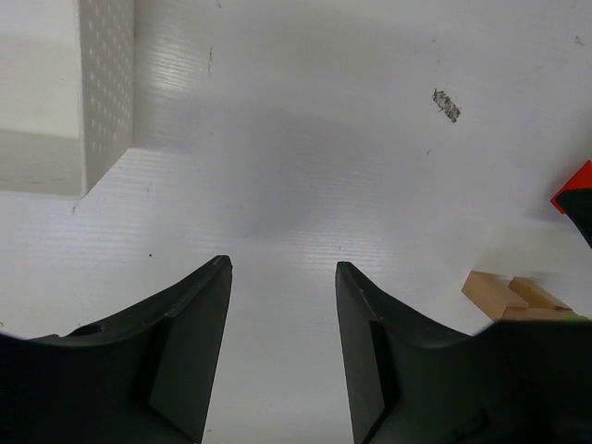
- fingertips to the white perforated box seen at (67, 55) along approach axis: 4.9 in
- L/R of the white perforated box seen at (67, 55) w.r.t. gripper: left
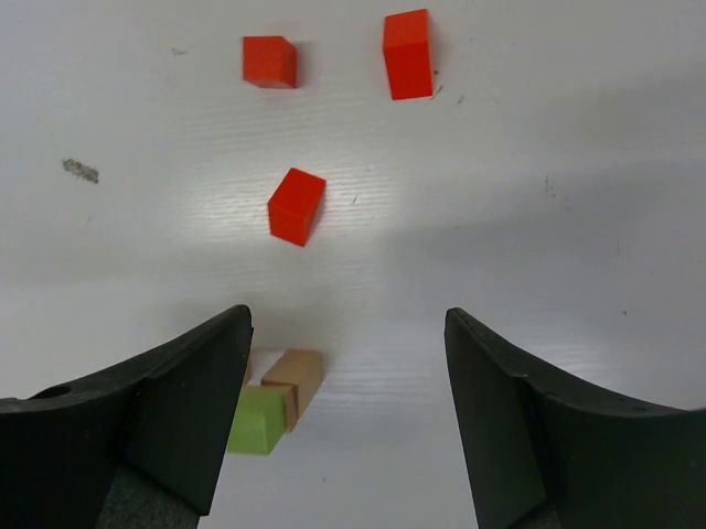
- fingertips to the red block seen at (405, 39) along approach axis: 6.3 in
- L/R of the red block seen at (405, 39) w.r.t. gripper: right
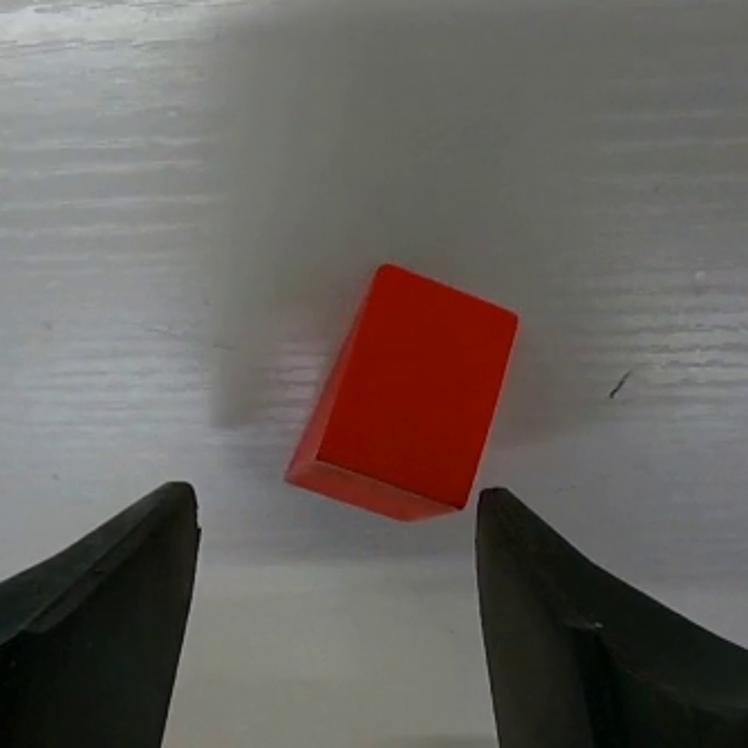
- L/R of the red block seen at (395, 442) w.r.t. gripper: right
